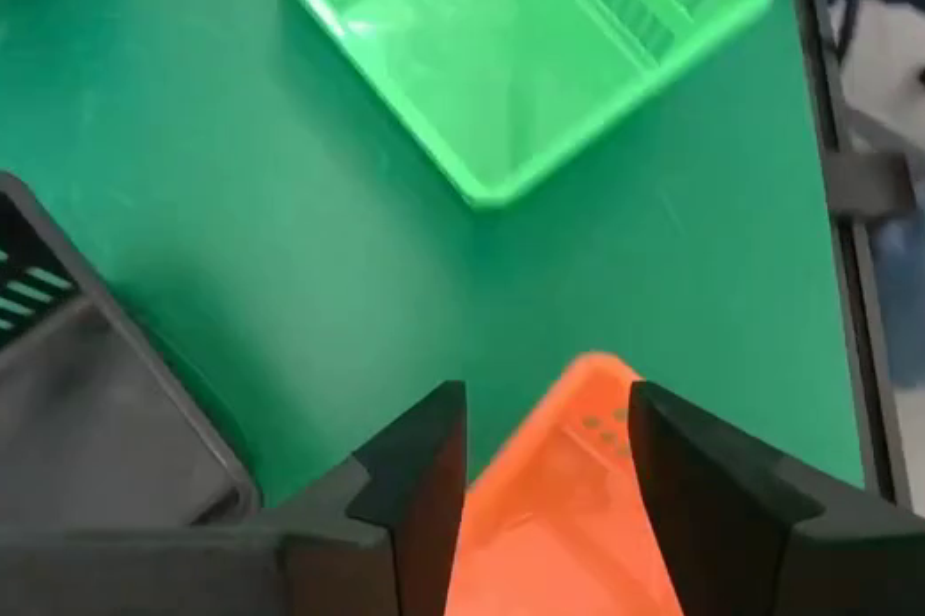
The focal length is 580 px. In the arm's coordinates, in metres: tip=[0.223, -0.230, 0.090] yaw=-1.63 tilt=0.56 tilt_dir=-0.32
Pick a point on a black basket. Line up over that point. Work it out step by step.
Black basket: pixel (45, 382)
Going straight down, the gripper lands at: (480, 411)
Gap right in the picture ≈ -0.149 m
Gap up in the picture ≈ 0.009 m
Picture right, in the arm's axes = (cos(yaw), sin(yaw)) = (cos(-1.63), sin(-1.63)) = (-0.059, -0.998)
Picture up, in the arm's axes = (-sin(yaw), cos(yaw)) = (0.998, -0.059)
Move = gap right × picture right + gap up × picture up = -0.149 × (-0.059, -0.998) + 0.009 × (0.998, -0.059) = (0.018, 0.148) m
Target = tip + move = (0.223, -0.230) + (0.018, 0.148) = (0.241, -0.082) m
Length of the move = √(0.018² + 0.148²) = 0.149 m
Lined up before moving (within 0.02 m)? 0.149 ≥ 0.02, so no
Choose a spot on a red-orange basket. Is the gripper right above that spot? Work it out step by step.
Red-orange basket: pixel (570, 489)
Going straight down, the gripper lands at: (480, 411)
Gap right in the picture ≈ 0.033 m
Gap up in the picture ≈ -0.028 m
Picture right, in the arm's axes = (cos(yaw), sin(yaw)) = (cos(-1.63), sin(-1.63)) = (-0.059, -0.998)
Picture up, in the arm's axes = (-sin(yaw), cos(yaw)) = (0.998, -0.059)
Move = gap right × picture right + gap up × picture up = 0.033 × (-0.059, -0.998) + (-0.028) × (0.998, -0.059) = (-0.030, -0.031) m
Target = tip + move = (0.223, -0.230) + (-0.030, -0.031) = (0.193, -0.261) m
Length of the move = √((-0.030)² + (-0.031)²) = 0.043 m
Lined up (within 0.02 m)? 0.043 ≥ 0.02, so no
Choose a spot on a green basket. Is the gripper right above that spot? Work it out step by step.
Green basket: pixel (526, 63)
Going straight down, the gripper lands at: (480, 411)
Gap right in the picture ≈ 0.017 m
Gap up in the picture ≈ 0.135 m
Picture right, in the arm's axes = (cos(yaw), sin(yaw)) = (cos(-1.63), sin(-1.63)) = (-0.059, -0.998)
Picture up, in the arm's axes = (-sin(yaw), cos(yaw)) = (0.998, -0.059)
Move = gap right × picture right + gap up × picture up = 0.017 × (-0.059, -0.998) + 0.135 × (0.998, -0.059) = (0.134, -0.025) m
Target = tip + move = (0.223, -0.230) + (0.134, -0.025) = (0.357, -0.255) m
Length of the move = √(0.134² + (-0.025)²) = 0.136 m
Lined up (within 0.02 m)? 0.136 ≥ 0.02, so no
